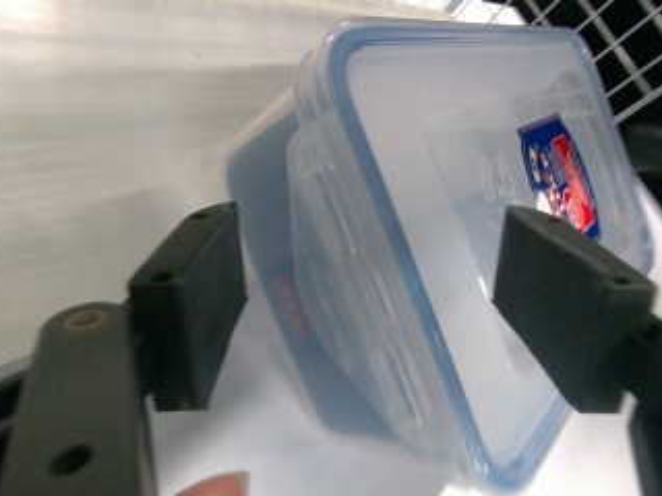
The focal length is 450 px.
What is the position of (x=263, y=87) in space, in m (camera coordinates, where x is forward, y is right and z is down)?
(0.203, -0.030, -0.072)

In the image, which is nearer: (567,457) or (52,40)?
(52,40)

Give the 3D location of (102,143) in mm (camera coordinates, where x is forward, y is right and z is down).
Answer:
(147, -74, -34)

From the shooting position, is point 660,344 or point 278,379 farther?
point 278,379

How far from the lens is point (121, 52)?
16.6cm

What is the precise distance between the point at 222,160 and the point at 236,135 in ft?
0.050

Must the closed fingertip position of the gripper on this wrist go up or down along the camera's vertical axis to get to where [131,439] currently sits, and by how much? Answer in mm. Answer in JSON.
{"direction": "down", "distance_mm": 20}

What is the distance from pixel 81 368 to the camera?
0.207 feet

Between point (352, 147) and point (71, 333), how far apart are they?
62 mm

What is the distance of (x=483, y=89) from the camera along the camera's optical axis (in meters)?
0.163

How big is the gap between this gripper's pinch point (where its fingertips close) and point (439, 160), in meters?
0.045

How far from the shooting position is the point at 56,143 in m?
0.138

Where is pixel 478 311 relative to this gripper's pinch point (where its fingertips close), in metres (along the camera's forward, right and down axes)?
(0.010, 0.028, 0.015)

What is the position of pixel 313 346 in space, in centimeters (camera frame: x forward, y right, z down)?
(15.6, -0.6, 3.4)

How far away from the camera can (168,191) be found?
0.153 m

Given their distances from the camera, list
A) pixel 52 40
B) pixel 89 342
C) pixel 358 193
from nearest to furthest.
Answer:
1. pixel 89 342
2. pixel 358 193
3. pixel 52 40

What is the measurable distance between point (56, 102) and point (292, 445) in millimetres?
134

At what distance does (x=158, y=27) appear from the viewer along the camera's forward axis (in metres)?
0.181

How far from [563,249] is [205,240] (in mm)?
68

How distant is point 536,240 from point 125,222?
117mm

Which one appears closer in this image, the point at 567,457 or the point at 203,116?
the point at 203,116

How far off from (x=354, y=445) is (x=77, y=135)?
139mm

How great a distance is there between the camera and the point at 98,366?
6.3 cm

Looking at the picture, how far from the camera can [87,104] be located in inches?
5.88

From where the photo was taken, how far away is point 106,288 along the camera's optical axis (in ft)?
0.425

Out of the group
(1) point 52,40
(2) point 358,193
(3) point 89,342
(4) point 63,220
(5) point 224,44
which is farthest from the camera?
(5) point 224,44

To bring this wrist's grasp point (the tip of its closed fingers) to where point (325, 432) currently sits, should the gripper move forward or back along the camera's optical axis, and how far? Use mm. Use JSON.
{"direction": "forward", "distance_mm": 45}
